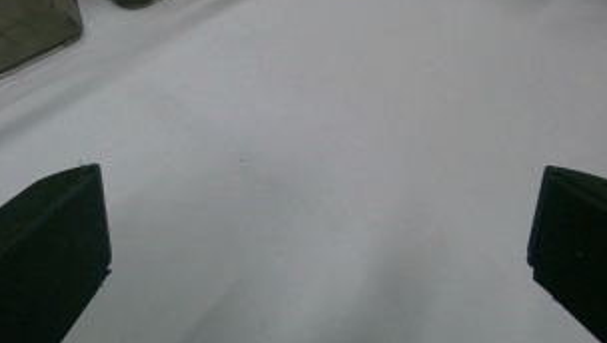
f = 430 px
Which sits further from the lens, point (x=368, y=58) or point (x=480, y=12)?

Point (x=480, y=12) is the farther one.

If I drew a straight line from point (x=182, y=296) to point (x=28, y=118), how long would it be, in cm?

About 9.6 cm apart.

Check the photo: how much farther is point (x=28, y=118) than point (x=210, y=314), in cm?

I'd say 3.1 cm.

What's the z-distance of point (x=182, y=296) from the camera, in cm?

Point (x=182, y=296) sits about 13.3 cm away.

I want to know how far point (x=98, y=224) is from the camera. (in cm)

8.1 cm from the camera.

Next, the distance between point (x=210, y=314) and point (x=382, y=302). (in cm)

It comes to 5.5 cm.

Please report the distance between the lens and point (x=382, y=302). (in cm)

The camera is 14.3 cm from point (x=382, y=302).

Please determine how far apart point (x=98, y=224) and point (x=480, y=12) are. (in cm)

approx 26.5 cm

